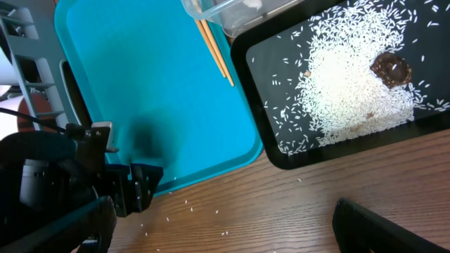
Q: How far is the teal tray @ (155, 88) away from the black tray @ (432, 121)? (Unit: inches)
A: ~15.1 in
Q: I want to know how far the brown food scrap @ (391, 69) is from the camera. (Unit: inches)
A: ~10.1 in
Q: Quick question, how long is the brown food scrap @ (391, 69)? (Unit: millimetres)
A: ~42 mm
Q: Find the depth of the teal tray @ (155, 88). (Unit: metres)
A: ~0.394 m
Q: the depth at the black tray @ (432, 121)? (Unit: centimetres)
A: ~25.7 cm
